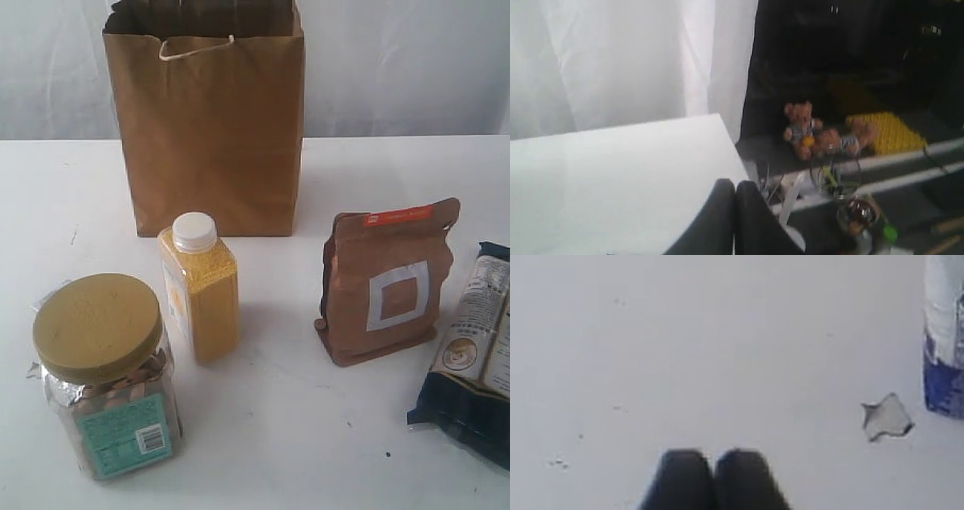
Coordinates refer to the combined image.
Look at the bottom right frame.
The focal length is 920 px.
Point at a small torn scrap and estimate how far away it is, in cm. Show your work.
Position in the image: (886, 415)
Edges: (864, 428), (905, 410)
Size in pixels = √((905 - 864)² + (428 - 410)²) = 45 px
True size ≈ 1.9 cm
Distance from the camera = focal length × true size / size in pixels = 920 × 1.9 / 45 = 38.8 cm
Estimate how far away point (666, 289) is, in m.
0.458
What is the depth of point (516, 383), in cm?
42.9
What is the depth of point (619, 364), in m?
0.427
